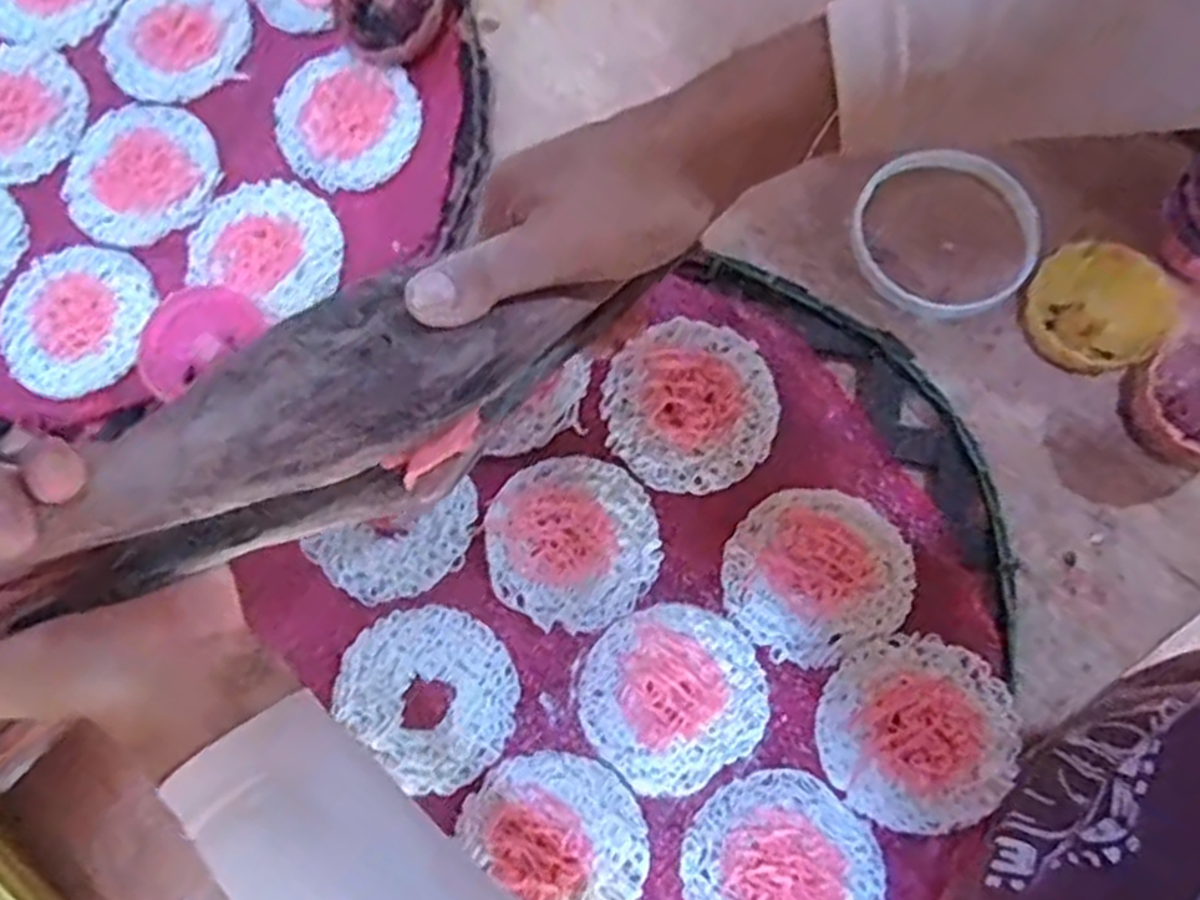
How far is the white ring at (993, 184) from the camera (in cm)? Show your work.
Opposite edges: (848, 231), (1042, 231)
True span ≈ 9.7 cm
Span in pixels = 1042 - 848 = 194 px
Focal length ≈ 890 px
Distance from the camera = focal length · true span / span in pixels = 890 · 9.7 / 194 = 44.5 cm
